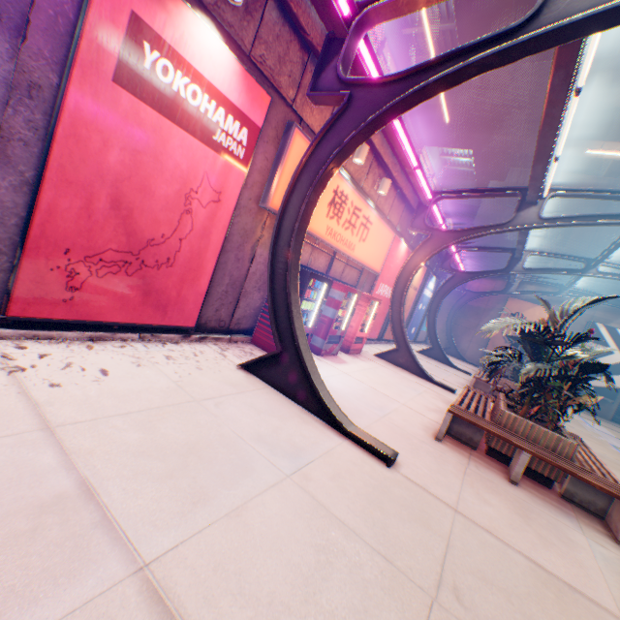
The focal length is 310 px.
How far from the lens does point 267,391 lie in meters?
4.93

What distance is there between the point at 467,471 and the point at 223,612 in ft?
13.9

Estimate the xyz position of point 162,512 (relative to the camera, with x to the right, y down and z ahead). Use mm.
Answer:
(-1061, 1458, 2227)

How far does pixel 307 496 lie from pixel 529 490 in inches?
164

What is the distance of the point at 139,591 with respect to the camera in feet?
5.64

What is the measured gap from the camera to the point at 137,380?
3.84 metres

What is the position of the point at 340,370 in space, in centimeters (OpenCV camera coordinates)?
(77, 152, 778)

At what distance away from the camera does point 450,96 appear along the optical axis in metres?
16.6

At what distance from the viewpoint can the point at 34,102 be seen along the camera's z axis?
3.26 m

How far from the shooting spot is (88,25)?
10.7 feet

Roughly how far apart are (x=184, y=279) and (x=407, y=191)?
907 centimetres

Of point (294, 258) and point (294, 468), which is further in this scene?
point (294, 258)

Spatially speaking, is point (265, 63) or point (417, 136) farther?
point (417, 136)

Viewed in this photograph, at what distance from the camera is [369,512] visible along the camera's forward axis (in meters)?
3.03

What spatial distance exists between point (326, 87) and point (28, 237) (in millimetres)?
4820

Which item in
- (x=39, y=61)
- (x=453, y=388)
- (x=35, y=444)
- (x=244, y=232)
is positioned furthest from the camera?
(x=453, y=388)

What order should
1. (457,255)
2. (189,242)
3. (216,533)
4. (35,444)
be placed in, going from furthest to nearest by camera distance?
(457,255) > (189,242) > (35,444) > (216,533)

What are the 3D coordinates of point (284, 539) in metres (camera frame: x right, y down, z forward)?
(-0.20, 1.76, 2.39)

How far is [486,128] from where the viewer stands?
55.4 feet

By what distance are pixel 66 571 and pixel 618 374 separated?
26.8 meters

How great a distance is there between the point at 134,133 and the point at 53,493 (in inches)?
156

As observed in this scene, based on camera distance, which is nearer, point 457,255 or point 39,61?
point 39,61

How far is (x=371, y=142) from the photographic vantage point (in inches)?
330
